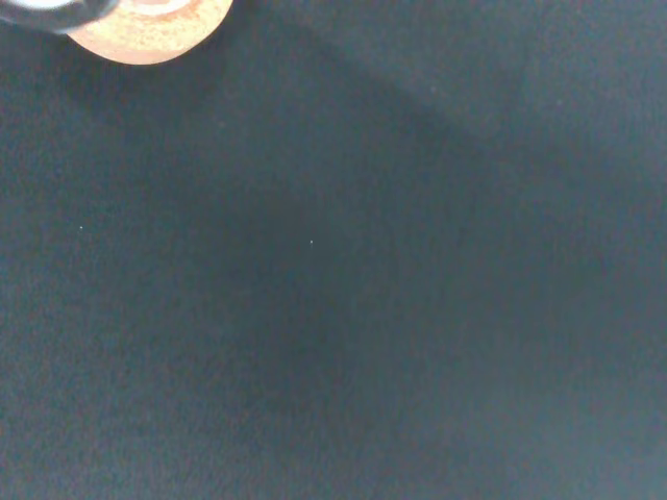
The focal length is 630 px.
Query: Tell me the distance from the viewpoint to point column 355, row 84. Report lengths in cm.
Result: Approximately 32.3cm
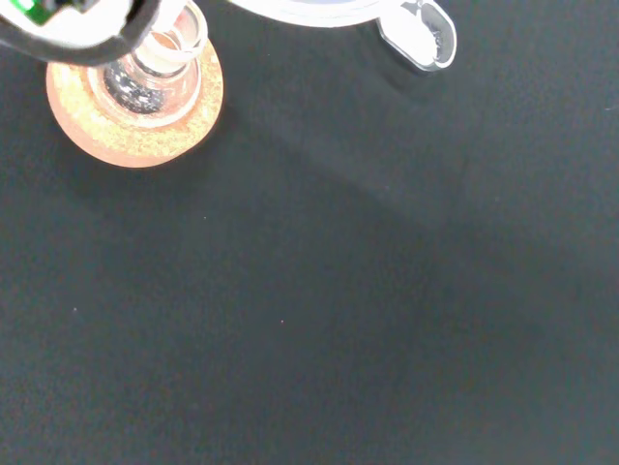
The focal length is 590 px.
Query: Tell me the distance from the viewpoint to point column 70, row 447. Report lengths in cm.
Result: Approximately 27.5cm
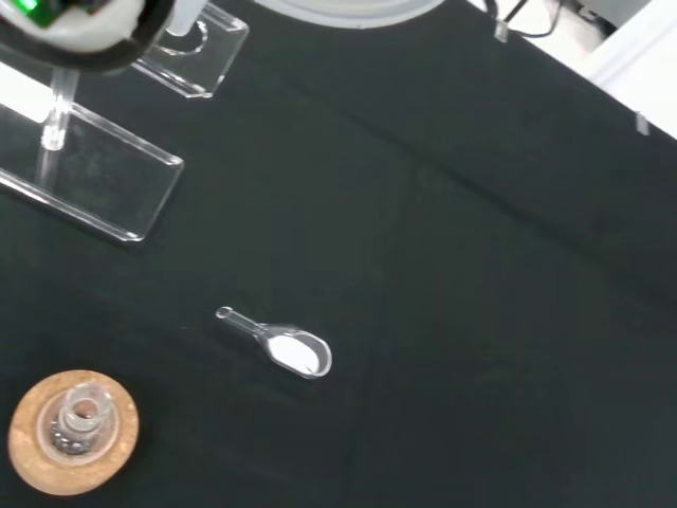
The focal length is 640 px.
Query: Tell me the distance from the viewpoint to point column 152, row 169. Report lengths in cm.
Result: Approximately 56.7cm
